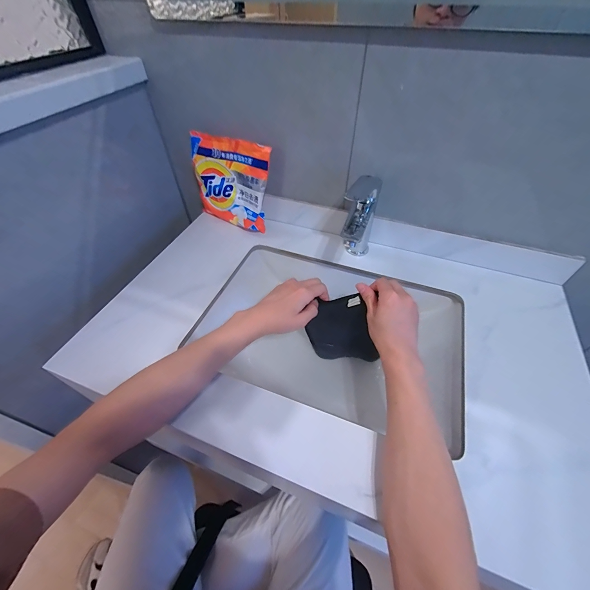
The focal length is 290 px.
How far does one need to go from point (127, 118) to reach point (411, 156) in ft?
1.790

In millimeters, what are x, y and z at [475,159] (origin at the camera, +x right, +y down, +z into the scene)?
(300, -225, 474)

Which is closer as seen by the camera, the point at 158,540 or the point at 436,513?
the point at 436,513

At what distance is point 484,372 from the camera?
43.9 cm

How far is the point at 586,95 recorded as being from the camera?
1.248 ft

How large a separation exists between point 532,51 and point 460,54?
0.274ft

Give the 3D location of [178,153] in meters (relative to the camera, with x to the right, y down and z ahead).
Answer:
(-0.282, -0.341, 0.687)

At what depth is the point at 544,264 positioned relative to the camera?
0.541 metres

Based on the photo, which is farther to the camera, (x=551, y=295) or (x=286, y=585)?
(x=551, y=295)

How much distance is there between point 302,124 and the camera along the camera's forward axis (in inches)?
21.18

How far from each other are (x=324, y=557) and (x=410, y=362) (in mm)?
394

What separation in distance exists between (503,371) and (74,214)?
786 mm

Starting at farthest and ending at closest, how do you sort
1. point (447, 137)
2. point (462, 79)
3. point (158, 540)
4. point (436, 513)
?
1. point (158, 540)
2. point (447, 137)
3. point (462, 79)
4. point (436, 513)

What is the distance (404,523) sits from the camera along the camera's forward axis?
285 mm

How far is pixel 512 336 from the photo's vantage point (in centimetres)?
46.7

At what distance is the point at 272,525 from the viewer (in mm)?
546

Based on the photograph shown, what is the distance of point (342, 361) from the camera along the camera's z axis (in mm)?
584

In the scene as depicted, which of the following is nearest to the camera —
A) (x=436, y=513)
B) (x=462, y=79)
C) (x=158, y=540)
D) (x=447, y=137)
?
(x=436, y=513)

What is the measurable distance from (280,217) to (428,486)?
573 mm

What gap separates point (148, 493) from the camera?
582mm

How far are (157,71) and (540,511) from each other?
93.0cm

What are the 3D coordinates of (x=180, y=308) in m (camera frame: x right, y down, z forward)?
(-0.213, 0.026, 0.531)

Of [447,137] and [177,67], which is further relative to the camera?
[177,67]
